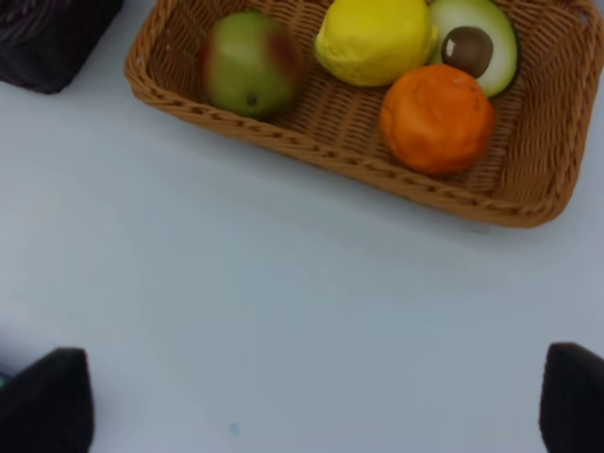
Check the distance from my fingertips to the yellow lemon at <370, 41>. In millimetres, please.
Approx. 310 millimetres

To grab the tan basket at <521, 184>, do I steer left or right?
Right

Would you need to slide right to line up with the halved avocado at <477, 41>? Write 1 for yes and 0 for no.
1

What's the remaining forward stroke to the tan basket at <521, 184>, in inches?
Approx. 10.3 inches

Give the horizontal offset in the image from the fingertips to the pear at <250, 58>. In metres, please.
Left by 0.035 metres

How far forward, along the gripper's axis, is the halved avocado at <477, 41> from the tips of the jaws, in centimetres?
Approx. 31.1 centimetres

